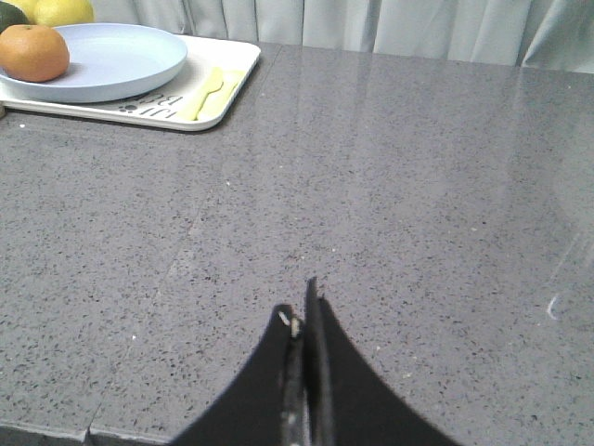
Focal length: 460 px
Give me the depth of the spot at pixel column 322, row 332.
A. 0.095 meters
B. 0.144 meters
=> A
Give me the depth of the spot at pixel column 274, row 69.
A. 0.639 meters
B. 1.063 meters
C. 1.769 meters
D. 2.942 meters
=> A
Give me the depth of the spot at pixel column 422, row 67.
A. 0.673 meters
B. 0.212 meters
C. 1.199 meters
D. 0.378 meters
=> A
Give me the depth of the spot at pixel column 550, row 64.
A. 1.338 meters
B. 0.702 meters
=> B
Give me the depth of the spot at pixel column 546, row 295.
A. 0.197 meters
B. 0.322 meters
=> B
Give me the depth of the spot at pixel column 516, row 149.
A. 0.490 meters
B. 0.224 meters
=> A
